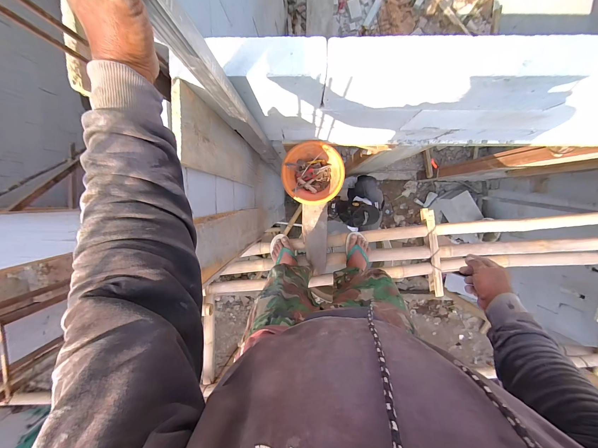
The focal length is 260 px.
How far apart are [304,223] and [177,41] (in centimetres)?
99.7

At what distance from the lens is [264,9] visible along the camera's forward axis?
1.94 meters

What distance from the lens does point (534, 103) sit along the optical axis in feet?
2.17

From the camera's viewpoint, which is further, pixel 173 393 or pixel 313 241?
pixel 313 241

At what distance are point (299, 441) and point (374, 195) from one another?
1960 mm

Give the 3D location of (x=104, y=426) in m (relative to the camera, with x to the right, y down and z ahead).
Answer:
(-0.121, 0.126, 0.161)

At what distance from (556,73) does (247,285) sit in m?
1.45

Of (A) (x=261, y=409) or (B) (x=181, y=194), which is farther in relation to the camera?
(B) (x=181, y=194)

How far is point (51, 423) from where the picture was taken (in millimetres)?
172

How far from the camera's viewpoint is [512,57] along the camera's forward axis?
49.3 cm

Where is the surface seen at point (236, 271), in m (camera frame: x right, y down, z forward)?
(-0.314, 0.240, 1.299)

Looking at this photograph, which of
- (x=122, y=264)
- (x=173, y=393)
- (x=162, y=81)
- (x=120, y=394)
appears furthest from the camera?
(x=162, y=81)

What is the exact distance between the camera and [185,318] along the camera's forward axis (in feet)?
0.83

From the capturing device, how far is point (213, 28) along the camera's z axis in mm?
818

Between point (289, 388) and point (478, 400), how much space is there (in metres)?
0.17

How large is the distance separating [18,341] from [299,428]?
406 mm

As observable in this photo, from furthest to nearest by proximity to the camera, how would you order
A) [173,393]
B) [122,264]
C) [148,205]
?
[148,205] > [122,264] > [173,393]

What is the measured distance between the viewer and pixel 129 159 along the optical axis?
25.4cm

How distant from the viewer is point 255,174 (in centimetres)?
135.3

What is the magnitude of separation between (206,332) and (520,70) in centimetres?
168.6

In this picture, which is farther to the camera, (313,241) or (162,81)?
(313,241)

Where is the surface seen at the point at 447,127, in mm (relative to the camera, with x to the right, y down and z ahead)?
(521, -339, 912)

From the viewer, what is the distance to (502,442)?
181 mm
